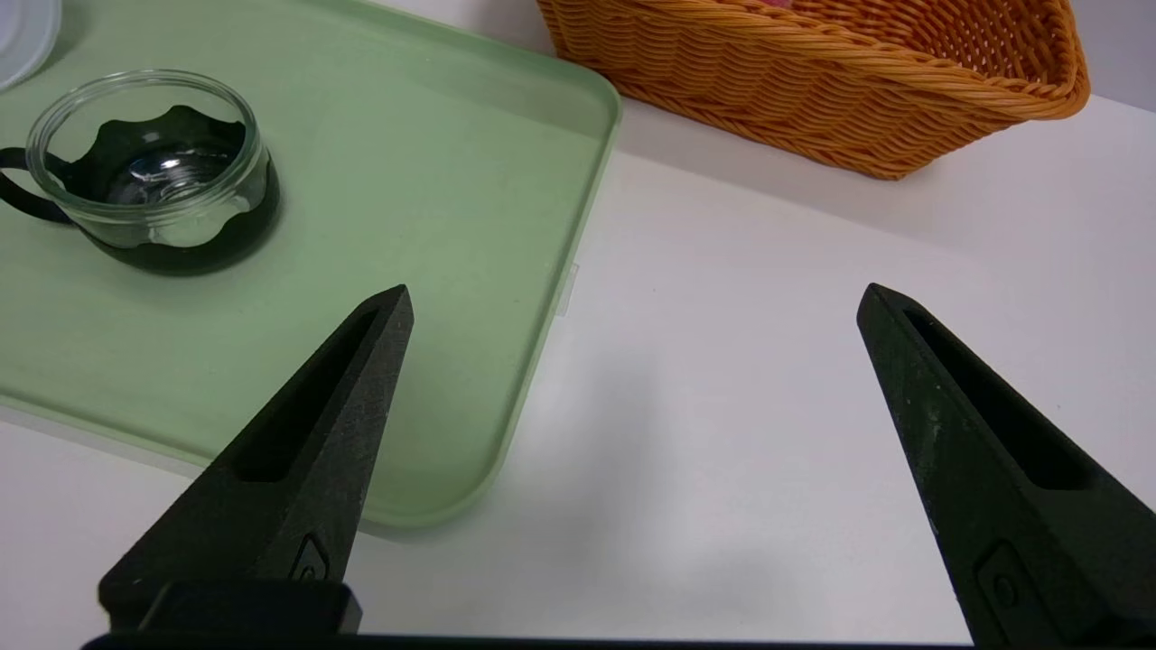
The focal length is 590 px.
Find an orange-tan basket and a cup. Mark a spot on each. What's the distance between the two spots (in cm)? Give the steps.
Orange-tan basket: at (861, 82), depth: about 27.8 cm
Cup: at (146, 161), depth: about 24.9 cm
Offset across the image: about 32.3 cm
Depth offset = 27.8 - 24.9 = 2.9 cm
Total distance = sqrt(offset across the image^2 + depth offset^2) = sqrt(32.3^2 + 2.9^2) = 32.4 cm
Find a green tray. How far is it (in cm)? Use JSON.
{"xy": [439, 132], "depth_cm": 31.3}
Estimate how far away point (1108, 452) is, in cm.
27.3
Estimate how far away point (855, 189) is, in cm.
34.1
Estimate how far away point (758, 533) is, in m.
0.231
